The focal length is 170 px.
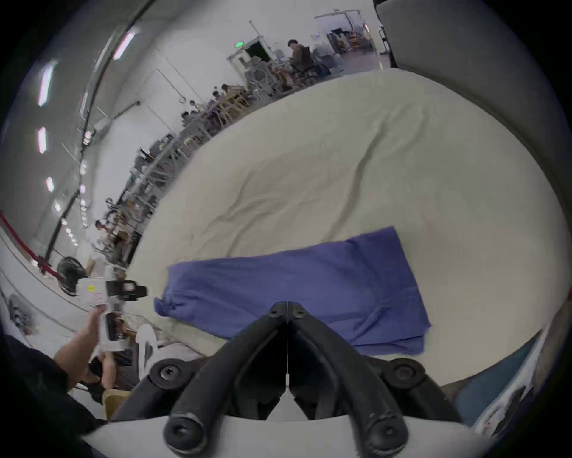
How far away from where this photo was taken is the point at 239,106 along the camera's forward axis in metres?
4.012

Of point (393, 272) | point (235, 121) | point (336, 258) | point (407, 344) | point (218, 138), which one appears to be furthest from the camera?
point (235, 121)

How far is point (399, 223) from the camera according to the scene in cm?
22.8

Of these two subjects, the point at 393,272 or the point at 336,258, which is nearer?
the point at 393,272

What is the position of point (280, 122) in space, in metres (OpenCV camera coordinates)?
(-0.025, -0.492, 0.687)

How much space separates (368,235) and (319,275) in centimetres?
9.9

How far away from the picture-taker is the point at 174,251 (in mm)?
536

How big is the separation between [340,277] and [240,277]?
0.187m

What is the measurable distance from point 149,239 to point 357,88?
1421 mm

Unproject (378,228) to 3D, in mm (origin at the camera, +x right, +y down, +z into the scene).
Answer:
(146, -1, 241)

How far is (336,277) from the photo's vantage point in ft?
0.780

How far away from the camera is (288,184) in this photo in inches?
15.81

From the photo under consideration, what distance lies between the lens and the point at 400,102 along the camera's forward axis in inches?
15.15

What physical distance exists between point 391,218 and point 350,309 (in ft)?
0.507

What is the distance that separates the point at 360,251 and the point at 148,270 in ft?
2.831

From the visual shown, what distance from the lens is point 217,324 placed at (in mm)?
282

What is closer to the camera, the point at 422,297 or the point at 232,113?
the point at 422,297

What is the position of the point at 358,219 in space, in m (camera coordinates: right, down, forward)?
(0.122, -0.017, 0.268)

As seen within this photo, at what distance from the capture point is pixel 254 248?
1.137 feet

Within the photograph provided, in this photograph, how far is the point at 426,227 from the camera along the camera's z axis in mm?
200

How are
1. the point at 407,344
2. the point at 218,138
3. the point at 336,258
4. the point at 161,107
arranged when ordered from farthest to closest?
the point at 161,107
the point at 218,138
the point at 336,258
the point at 407,344

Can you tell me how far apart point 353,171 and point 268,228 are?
21.6 centimetres

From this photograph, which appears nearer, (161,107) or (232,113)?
(232,113)
